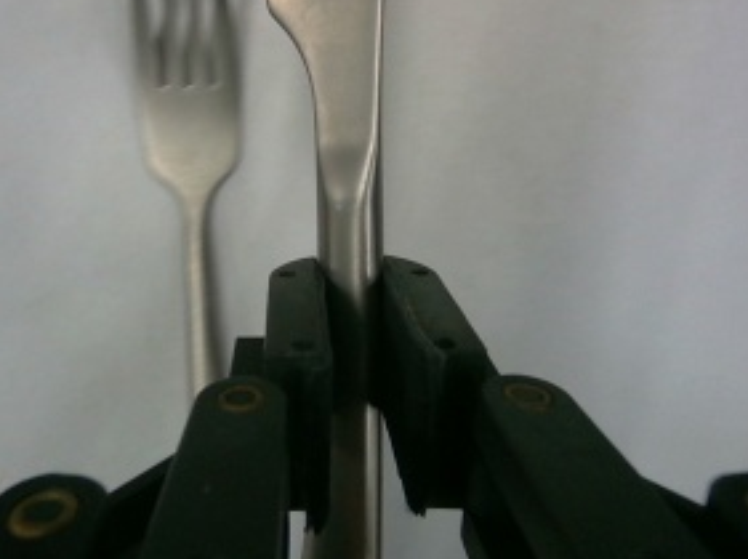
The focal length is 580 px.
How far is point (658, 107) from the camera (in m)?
0.15
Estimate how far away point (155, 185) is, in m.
0.14
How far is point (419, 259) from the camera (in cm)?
14.4
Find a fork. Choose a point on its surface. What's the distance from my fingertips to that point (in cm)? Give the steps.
Where the fingertips would meet: pixel (349, 305), depth ≈ 11.4 cm
Fork: pixel (185, 57), depth ≈ 14.1 cm
Ahead = object depth − fingertip depth = 14.1 − 11.4 = 2.7 cm
Right of the fingertips ≈ -3.8 cm
Down from the fingertips ≈ -5.9 cm
Distance = √(ahead² + right² + down²) = √(2.7² + (-3.8)² + (-5.9)²) = 7.5 cm
